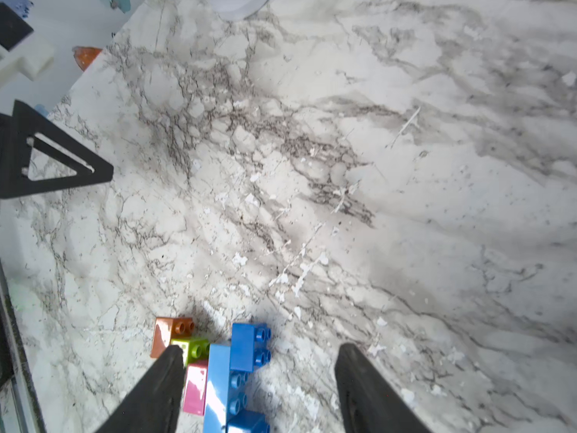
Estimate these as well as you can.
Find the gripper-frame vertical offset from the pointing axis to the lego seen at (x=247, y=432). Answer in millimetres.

down 125 millimetres

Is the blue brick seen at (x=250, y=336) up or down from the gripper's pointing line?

down

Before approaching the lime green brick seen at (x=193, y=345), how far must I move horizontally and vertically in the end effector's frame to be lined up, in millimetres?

left 52 millimetres, down 106 millimetres

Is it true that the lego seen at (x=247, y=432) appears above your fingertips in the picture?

no

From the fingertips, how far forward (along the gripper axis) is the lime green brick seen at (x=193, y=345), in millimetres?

89 millimetres

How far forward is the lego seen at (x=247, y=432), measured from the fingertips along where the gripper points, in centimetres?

3.8 centimetres

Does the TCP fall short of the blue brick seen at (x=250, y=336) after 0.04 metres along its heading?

yes

